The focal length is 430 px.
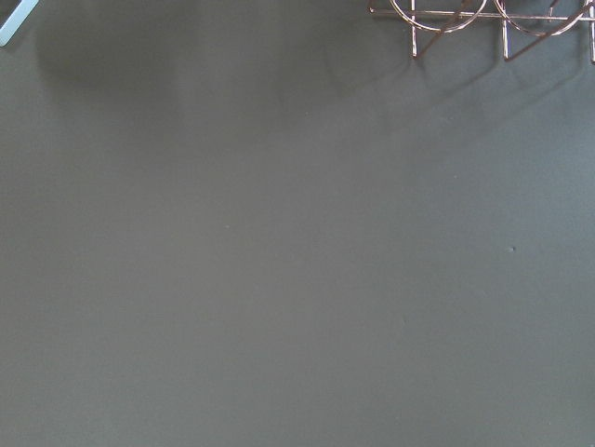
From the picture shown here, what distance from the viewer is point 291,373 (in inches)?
15.35

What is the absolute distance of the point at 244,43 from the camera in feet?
1.279

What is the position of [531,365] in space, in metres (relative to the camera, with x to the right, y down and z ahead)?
(0.221, 0.132, 0.409)

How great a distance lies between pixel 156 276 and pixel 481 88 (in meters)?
0.345

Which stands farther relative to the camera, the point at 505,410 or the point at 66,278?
the point at 505,410

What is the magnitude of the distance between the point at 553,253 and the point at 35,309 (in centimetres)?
47.4

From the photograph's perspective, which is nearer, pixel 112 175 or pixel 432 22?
pixel 112 175

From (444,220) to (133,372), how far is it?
0.312 metres

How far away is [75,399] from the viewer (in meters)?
0.374

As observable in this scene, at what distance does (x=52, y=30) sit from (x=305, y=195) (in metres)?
0.264

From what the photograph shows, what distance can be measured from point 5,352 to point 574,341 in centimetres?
51.8

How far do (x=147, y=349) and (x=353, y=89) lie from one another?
11.71 inches

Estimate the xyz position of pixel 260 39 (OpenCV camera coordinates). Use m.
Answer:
(-0.034, -0.168, 0.391)

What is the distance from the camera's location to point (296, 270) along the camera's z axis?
392 mm

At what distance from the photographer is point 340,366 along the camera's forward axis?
394 mm

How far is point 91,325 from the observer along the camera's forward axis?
1.235ft

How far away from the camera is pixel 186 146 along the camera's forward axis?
0.385 metres

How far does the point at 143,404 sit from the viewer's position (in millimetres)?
379

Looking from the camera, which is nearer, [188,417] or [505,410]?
[188,417]

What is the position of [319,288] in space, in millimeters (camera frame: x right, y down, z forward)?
(19, 57, 393)

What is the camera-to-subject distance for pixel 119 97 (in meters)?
0.380
